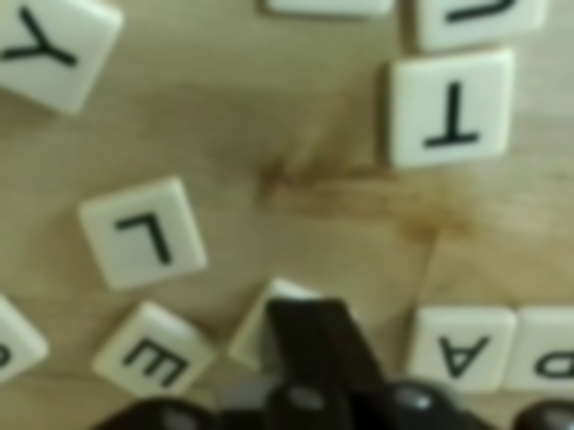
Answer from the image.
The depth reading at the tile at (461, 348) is 18.2 cm.
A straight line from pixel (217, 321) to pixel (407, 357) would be 3.8 cm long.
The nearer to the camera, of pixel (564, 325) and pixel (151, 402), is pixel (151, 402).
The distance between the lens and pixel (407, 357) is 18.4 cm.
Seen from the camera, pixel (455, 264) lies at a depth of 17.5 cm.
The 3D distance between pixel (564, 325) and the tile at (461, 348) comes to 1.9 cm.
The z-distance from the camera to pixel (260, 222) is 16.5 cm.
